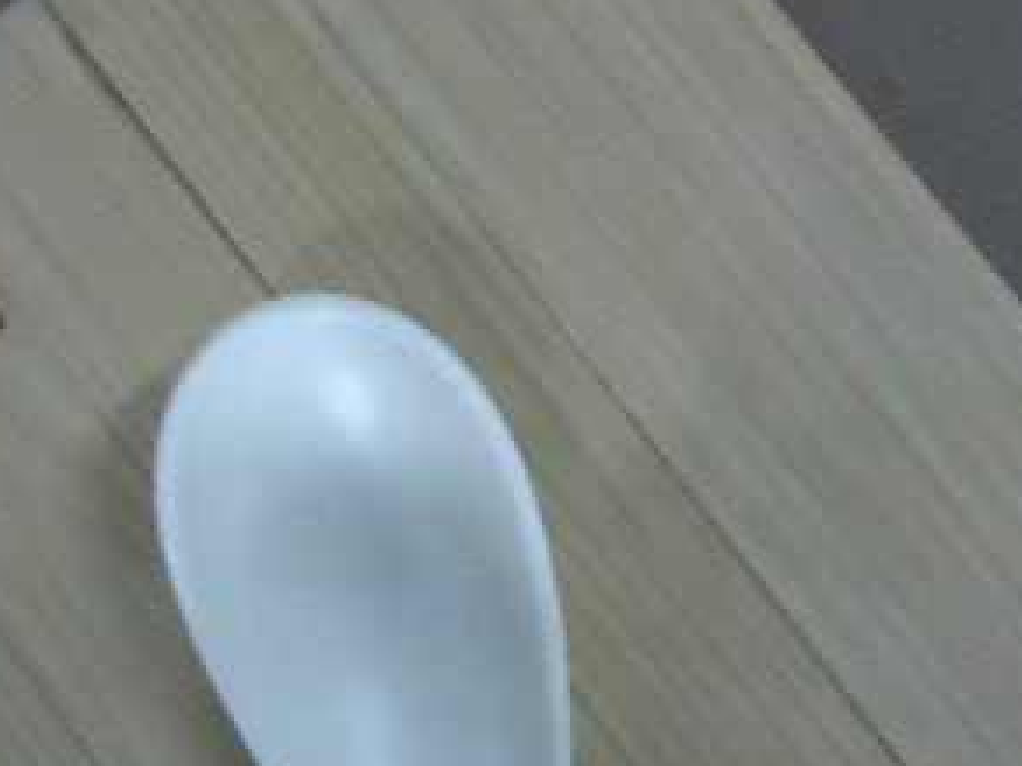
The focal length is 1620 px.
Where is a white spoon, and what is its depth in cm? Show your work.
Location: (348, 508)
Edge pixels: (244, 735), (564, 660)
Apparent span = √((564 − 244)² + (735 − 660)²) = 329 px
Physical span ≈ 3.3 cm
Distance from the camera = focal length × physical span / apparent span = 1620 × 3.3 / 329 = 16.2 cm
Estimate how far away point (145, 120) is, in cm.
17.8
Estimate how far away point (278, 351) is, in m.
0.156
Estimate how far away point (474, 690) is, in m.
0.161
